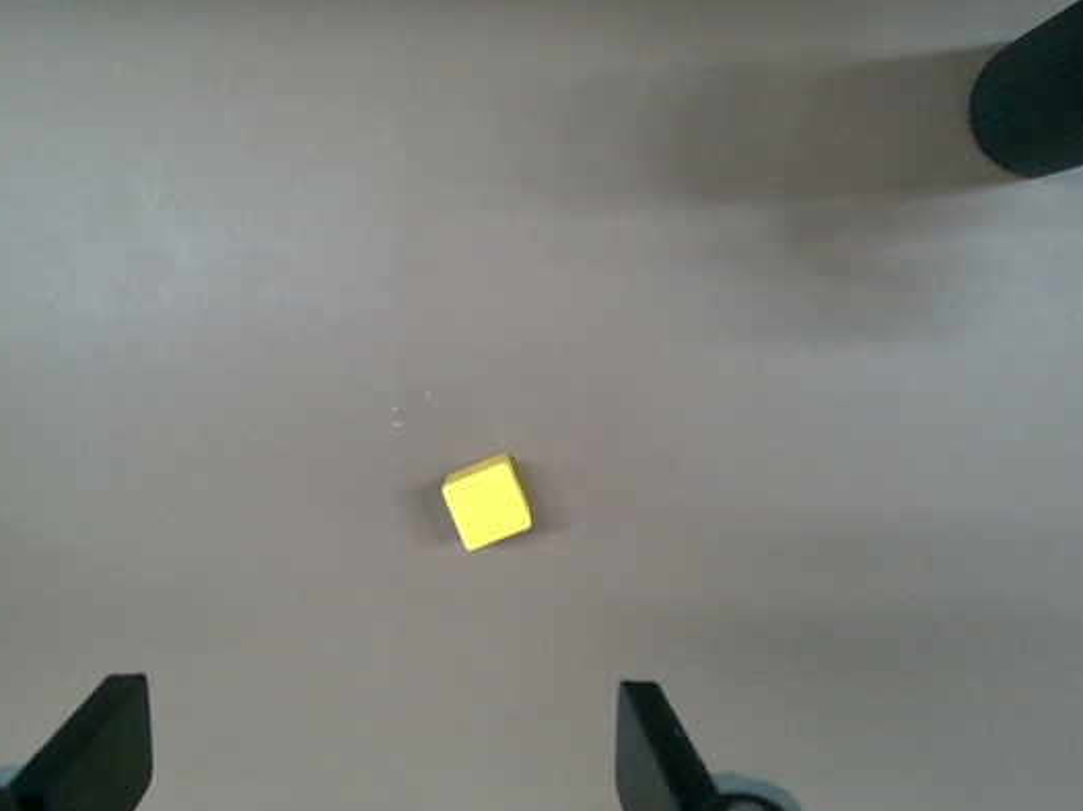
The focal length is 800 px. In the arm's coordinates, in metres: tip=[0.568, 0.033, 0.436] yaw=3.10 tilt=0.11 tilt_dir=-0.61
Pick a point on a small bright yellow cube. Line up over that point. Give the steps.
Small bright yellow cube: at (486, 499)
Where the gripper would land: (479, 456)
Offset right in the image ≈ 0.007 m
Offset up in the image ≈ -0.025 m
Image right, in the arm's axes = (cos(yaw), sin(yaw)) = (cos(3.10), sin(3.10)) = (-0.999, 0.042)
Image up, in the arm's axes = (-sin(yaw), cos(yaw)) = (-0.042, -0.999)
Move = offset right × image right + offset up × image up = 0.007 × (-0.999, 0.042) + (-0.025) × (-0.042, -0.999) = (-0.006, 0.025) m
Target = tip + move = (0.568, 0.033) + (-0.006, 0.025) = (0.562, 0.058) m
Length of the move = √((-0.006)² + 0.025²) = 0.026 m
Lined up before moving (within 0.02 m)? 0.026 ≥ 0.02, so no
